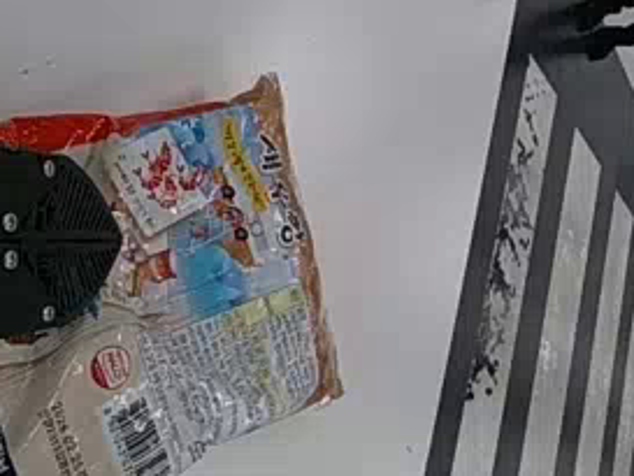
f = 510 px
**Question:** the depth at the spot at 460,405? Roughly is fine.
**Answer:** Depth: 213 centimeters.

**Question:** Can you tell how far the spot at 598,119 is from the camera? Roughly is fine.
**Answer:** 334 centimeters from the camera.

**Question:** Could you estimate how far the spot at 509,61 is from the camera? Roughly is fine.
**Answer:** The depth is 234 centimeters.

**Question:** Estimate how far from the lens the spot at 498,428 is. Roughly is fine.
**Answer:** Maybe 242 centimeters.

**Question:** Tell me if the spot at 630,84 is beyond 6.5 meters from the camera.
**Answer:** No.

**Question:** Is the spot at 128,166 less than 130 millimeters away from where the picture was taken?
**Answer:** No.

